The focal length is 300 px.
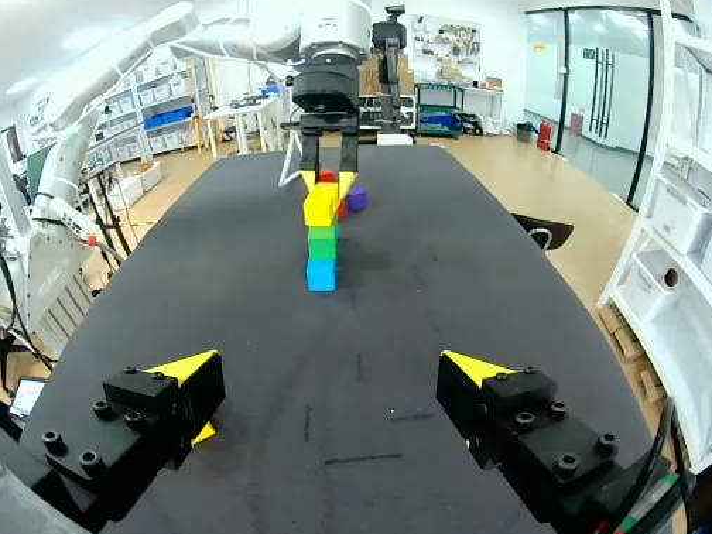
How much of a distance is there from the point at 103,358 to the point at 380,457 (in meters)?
0.320

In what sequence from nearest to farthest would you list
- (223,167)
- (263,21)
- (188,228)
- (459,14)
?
(263,21), (188,228), (223,167), (459,14)

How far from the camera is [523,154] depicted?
331.4 cm

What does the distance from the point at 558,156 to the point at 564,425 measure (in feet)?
15.754

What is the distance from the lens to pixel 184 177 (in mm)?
2824

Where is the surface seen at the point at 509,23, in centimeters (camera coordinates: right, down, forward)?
(259.5, -389.7, 314.4)

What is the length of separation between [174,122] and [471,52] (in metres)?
4.730

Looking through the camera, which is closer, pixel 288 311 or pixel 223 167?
pixel 288 311

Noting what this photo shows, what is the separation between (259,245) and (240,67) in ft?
14.809

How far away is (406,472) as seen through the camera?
0.609 ft

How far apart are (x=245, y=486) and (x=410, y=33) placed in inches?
194.17

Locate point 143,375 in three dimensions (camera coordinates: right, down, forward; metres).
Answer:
(-0.061, 0.033, 0.066)

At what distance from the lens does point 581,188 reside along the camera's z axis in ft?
8.244

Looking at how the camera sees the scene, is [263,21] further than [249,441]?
Yes

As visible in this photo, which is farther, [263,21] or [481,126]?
[481,126]

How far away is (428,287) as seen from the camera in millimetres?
352

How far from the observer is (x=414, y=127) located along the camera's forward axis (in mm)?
3718

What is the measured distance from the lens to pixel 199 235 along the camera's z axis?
0.454 meters

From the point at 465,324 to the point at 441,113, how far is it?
427.8cm

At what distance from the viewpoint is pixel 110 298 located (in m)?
0.325

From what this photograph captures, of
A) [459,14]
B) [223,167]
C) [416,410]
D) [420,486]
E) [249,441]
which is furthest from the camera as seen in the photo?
[459,14]

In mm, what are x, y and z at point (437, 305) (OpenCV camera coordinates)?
(91, 44, 327)

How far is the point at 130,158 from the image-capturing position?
362.5cm
